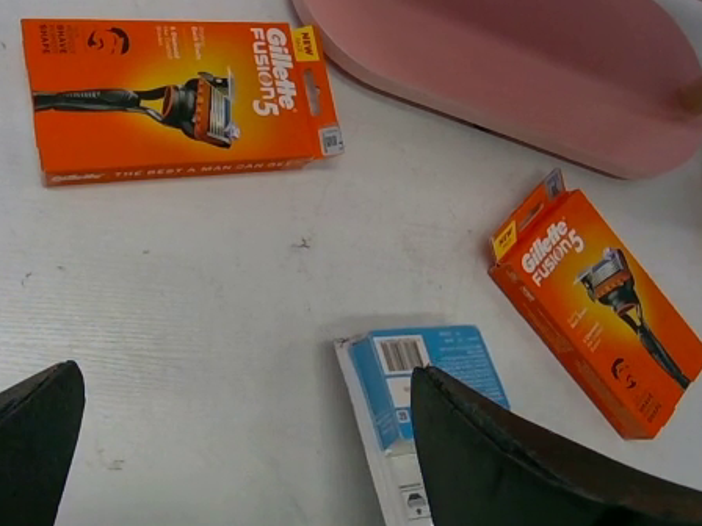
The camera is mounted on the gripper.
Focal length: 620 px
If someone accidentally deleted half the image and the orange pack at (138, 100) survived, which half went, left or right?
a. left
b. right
b

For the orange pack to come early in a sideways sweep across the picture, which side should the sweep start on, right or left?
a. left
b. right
a

